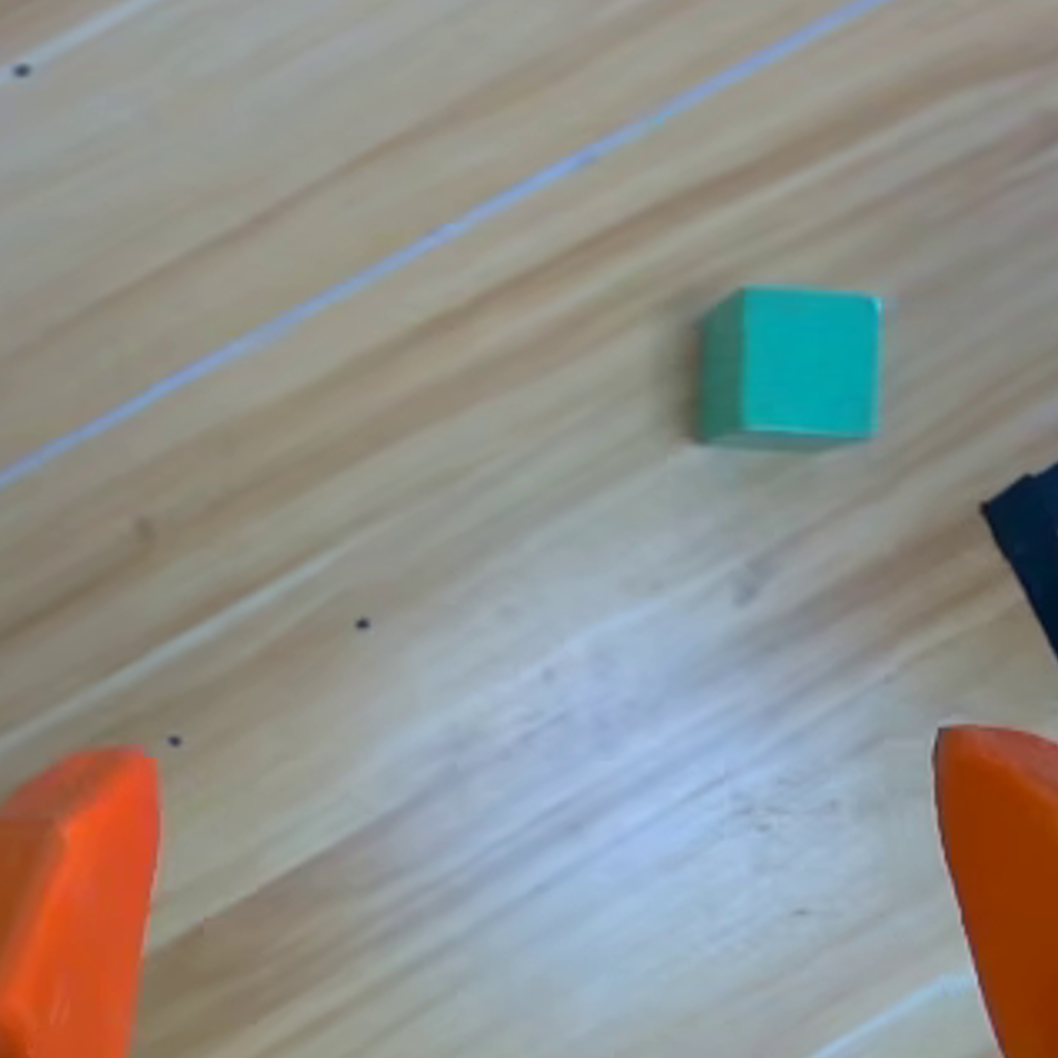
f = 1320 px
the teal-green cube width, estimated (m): 0.050
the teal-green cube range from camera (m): 0.365
